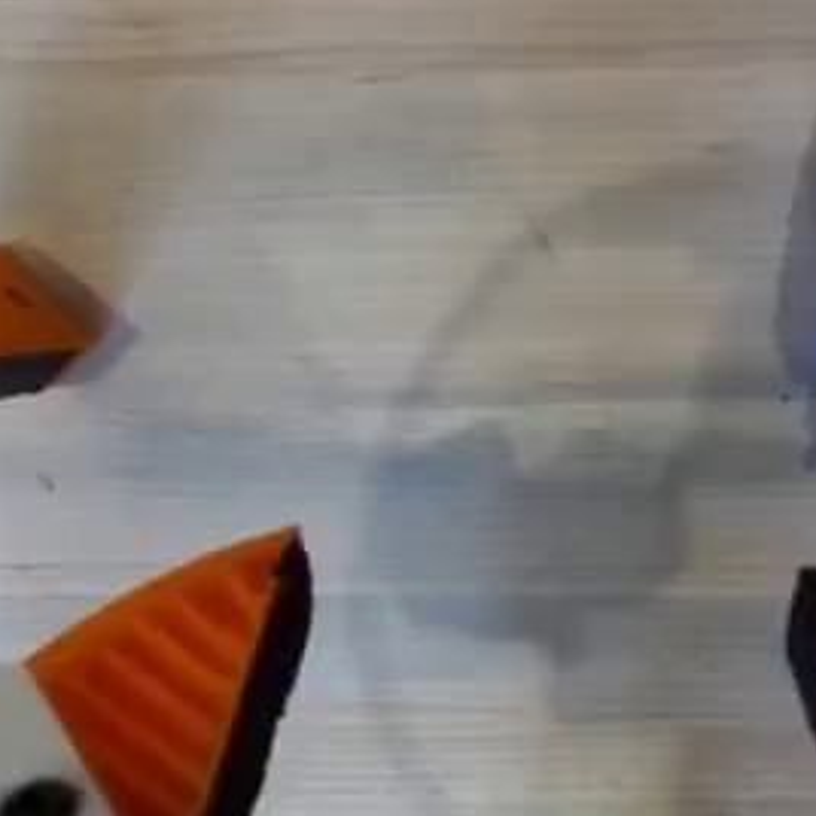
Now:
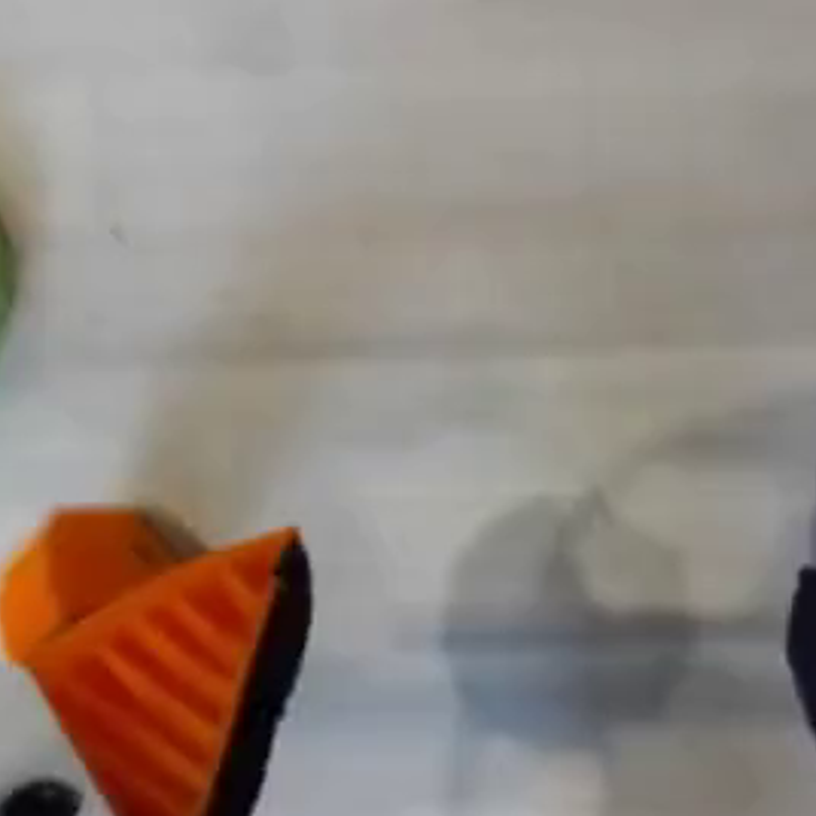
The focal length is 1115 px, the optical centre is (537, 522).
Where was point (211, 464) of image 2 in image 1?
[92, 197]
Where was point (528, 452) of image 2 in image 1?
[462, 187]
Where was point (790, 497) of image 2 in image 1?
[758, 244]
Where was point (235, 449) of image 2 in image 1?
[120, 179]
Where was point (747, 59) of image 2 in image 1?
out of view
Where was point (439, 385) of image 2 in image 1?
[359, 104]
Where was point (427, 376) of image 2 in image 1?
[344, 93]
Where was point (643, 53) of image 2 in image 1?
out of view
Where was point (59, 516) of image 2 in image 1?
out of view
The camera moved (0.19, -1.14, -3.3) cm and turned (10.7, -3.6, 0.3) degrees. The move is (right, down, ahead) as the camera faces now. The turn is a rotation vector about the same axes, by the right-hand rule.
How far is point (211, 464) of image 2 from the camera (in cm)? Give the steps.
Match in image 1: (92, 197)
Lens distortion: small
With the camera's turn undone = (92, 197) rotated by (-10.7, 3.6, -0.3) degrees = (184, 420)
Parallax in y = 420 − 464 = -44 px
Pixels from centre = 420 − 522 = -102 px
Depth = (focal length × move down − pixels from centre × move ahead) / parallax = (1115 × (-1.14) − (-102) × (-3.3)) / (-44) = (-1271.1 − 336.6) / (-44) = -1607.7 / (-44) = 36.5 cm
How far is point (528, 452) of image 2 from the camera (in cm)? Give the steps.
Match in image 1: (462, 187)
Lens distortion: small
With the camera's turn undone = (462, 187) rotated by (-10.7, 3.6, -0.3) degrees = (533, 405)
Parallax in y = 405 − 452 = -47 px
Pixels from centre = 405 − 522 = -117 px
Depth = (focal length × move down − pixels from centre × move ahead) / parallax = (1115 × (-1.14) − (-117) × (-3.3)) / (-47) = (-1271.1 − 386.1) / (-47) = -1657.2 / (-47) = 35.3 cm
